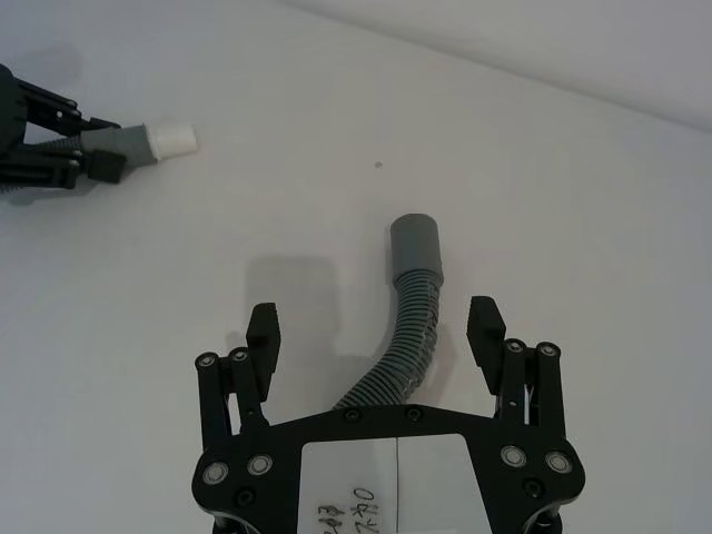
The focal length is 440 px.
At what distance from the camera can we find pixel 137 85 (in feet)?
1.053

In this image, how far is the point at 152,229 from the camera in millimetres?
257

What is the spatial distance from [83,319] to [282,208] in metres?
0.123

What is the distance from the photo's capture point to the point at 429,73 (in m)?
0.351

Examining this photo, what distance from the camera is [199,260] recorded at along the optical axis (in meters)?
0.248

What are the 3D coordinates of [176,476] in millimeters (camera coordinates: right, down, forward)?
(-80, 92, 190)

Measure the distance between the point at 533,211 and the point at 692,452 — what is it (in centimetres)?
15.4

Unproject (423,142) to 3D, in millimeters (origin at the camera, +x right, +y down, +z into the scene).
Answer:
(46, -88, 310)

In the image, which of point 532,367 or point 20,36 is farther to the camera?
point 20,36

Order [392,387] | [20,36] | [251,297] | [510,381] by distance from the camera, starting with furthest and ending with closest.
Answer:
[20,36], [251,297], [392,387], [510,381]

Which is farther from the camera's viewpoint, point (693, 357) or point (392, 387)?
point (693, 357)

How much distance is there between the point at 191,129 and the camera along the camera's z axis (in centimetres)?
28.5

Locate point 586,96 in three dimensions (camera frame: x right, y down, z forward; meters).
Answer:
(0.184, -0.138, 0.350)

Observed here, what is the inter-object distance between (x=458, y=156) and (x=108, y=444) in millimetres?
265

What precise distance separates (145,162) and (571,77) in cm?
32.3

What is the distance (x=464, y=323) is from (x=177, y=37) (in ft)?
1.055

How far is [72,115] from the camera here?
252 mm

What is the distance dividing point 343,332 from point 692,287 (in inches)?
8.55

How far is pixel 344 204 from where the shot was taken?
0.276 metres

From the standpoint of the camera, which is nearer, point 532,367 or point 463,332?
point 532,367

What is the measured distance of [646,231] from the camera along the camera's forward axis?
0.932 ft

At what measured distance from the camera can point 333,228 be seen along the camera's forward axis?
266 millimetres

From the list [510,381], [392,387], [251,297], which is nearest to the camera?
[510,381]
